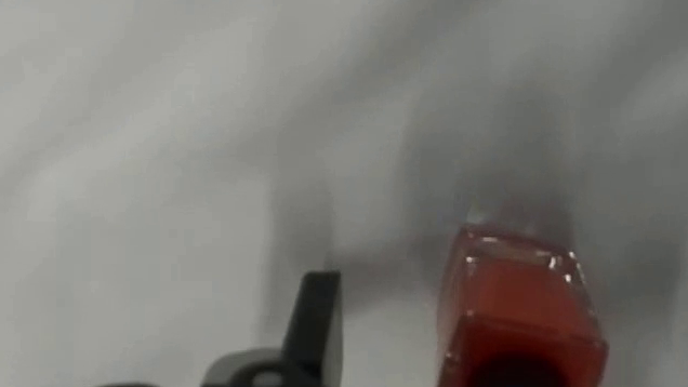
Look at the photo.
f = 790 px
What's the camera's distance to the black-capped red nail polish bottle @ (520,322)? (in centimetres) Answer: It's roughly 14 cm from the lens.
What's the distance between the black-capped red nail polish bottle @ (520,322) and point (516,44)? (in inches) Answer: Approximately 2 in.
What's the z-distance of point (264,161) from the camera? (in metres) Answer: About 0.18 m.
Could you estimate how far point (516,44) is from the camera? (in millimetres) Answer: I'd estimate 161 mm.
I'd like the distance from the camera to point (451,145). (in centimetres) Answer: Close to 17 cm.
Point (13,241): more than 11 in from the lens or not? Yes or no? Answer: no
